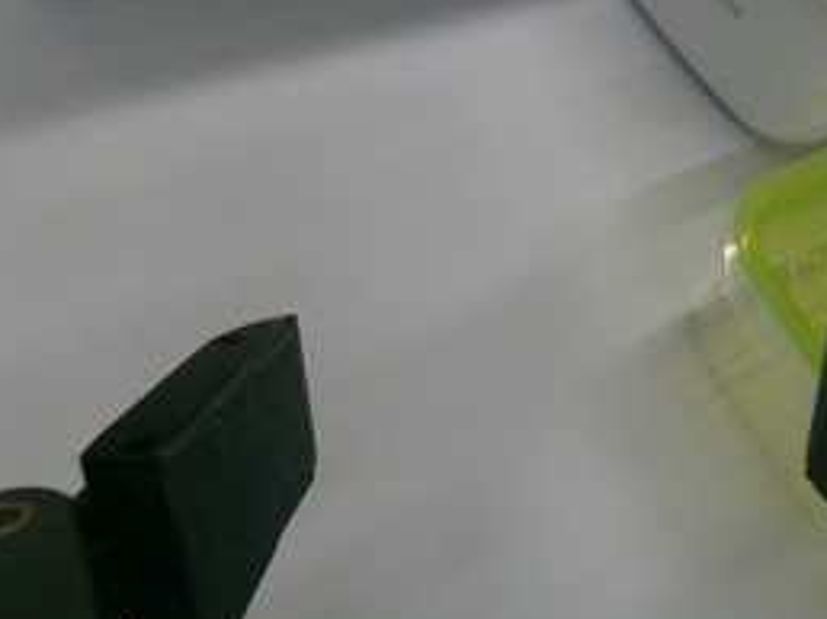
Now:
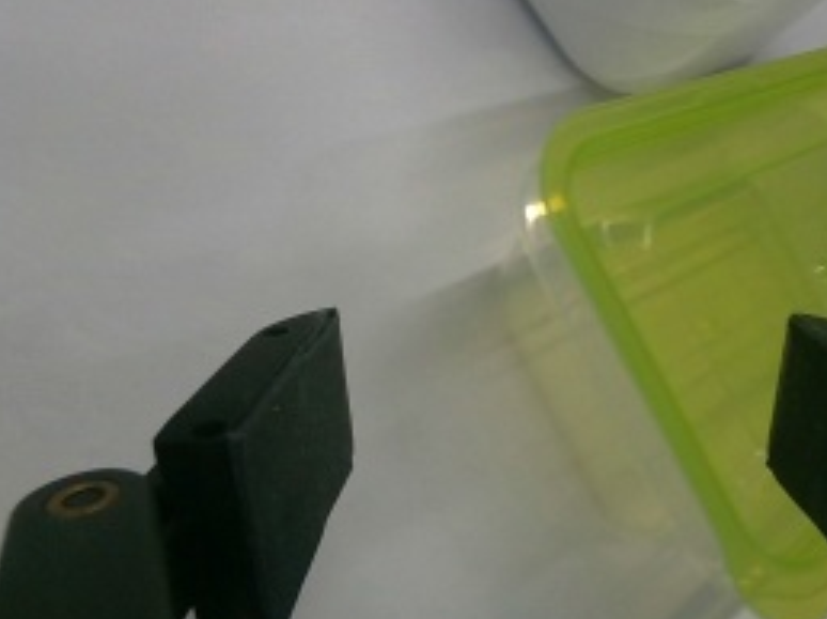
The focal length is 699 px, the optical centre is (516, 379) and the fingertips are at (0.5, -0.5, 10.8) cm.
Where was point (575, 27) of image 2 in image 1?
[749, 95]
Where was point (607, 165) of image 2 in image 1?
[792, 213]
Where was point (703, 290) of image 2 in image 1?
out of view
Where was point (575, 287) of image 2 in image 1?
[768, 319]
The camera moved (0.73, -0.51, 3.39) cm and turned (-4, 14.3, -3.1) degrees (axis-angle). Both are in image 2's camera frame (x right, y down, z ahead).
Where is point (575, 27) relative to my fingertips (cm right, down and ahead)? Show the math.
Match in image 1: (749, 95)
Lens distortion: small
Corrected for the turn = (749, 95) rotated by (4, -14.3, 3.1) degrees = (586, 61)
Parallax in y = 61 − 27 = 34 px
Pixels from centre = 61 − 379 = -318 px
Depth = (focal length × move down − pixels from centre × move ahead) ÷ parallax = (699 × (-0.51) − (-318) × 3.39) ÷ 34 = (-356.49 − (-1078.02)) ÷ 34 = 721.53 ÷ 34 = 21.2 cm
Right of the camera = (x − centre x) × depth ÷ focal length = (575 − 516) × 21.2 ÷ 699 = 1.8 cm
Down from the camera = (y − centre y) × depth ÷ focal length = (27 − 379) × 21.2 ÷ 699 = -10.7 cm
Offset = (right, down, depth) − fingertips = (1.8, -10.7, 21.2) − (0.5, -0.5, 10.8) = (1.3, -10.2, 10.4) cm
Between the fingers? no
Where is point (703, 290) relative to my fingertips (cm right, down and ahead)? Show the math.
Match in image 1: out of view, so can't triangulate
Estimated depth ≈ 20.9 cm
Right of the camera = (x − centre x) × depth ÷ focal length = (703 − 516) × 20.9 ÷ 699 = 5.6 cm
Down from the camera = (y − centre y) × depth ÷ focal length = (290 − 379) × 20.9 ÷ 699 = -2.7 cm
Offset = (right, down, depth) − fingertips = (5.6, -2.7, 20.9) − (0.5, -0.5, 10.8) = (5.1, -2.2, 10.1) cm
Between the fingers? no
